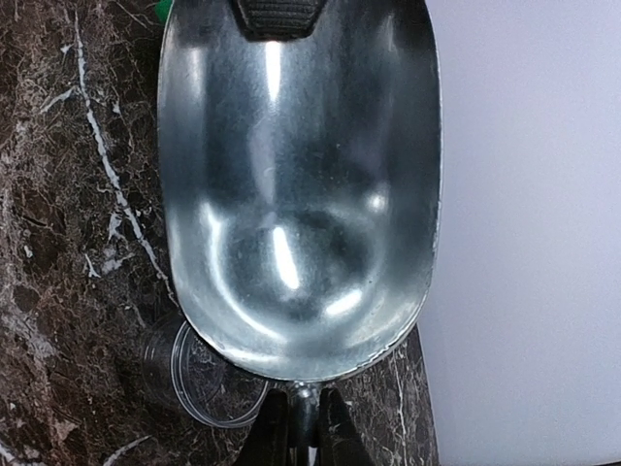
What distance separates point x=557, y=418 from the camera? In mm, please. about 466 millimetres
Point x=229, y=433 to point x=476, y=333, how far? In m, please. about 0.518 metres
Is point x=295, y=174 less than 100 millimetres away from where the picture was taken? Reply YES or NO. YES
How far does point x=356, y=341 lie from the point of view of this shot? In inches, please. about 2.8 inches
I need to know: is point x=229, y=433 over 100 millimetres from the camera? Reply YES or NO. YES
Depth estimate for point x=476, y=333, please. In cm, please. about 56.7 centimetres
